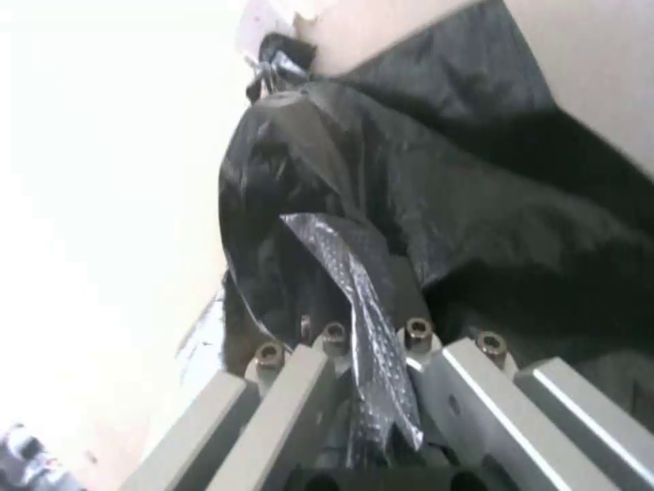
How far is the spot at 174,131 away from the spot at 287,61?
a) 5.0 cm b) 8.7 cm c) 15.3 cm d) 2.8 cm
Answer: c
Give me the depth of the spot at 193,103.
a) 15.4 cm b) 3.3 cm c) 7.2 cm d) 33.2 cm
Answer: d
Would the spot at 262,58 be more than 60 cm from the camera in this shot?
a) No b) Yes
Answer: a
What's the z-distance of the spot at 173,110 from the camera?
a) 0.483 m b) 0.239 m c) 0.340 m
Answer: c
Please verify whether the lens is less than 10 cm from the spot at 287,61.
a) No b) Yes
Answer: a
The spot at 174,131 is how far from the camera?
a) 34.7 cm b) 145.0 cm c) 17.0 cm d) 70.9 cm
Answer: a
